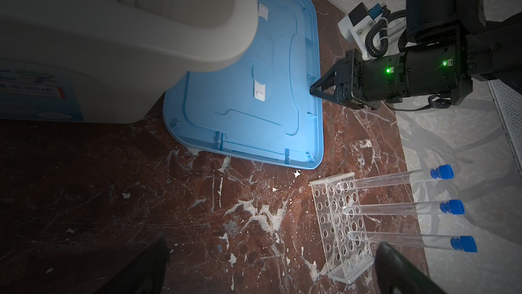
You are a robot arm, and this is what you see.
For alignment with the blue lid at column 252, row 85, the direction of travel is left.
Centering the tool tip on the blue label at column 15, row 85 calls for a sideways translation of 12.2 centimeters left.
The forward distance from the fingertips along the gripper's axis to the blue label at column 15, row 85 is 4.2 centimeters.
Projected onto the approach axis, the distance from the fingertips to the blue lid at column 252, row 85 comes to 24.6 centimeters.
